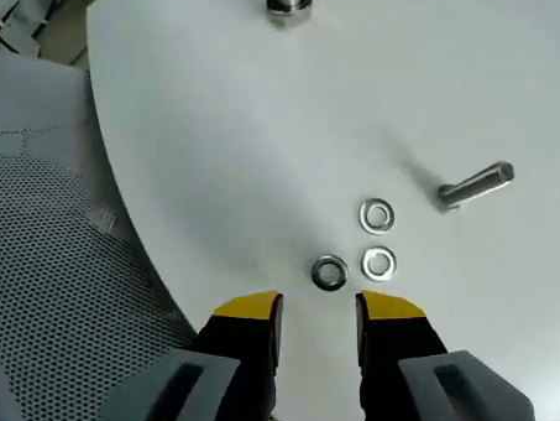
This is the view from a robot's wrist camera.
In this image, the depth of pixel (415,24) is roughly 6 inches.
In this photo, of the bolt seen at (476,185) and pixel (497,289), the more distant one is pixel (497,289).
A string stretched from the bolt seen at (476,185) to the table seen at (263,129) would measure 5 inches.
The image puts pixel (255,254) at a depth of 6 inches.
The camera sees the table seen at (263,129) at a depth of 6 inches.
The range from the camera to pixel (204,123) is 6 inches.
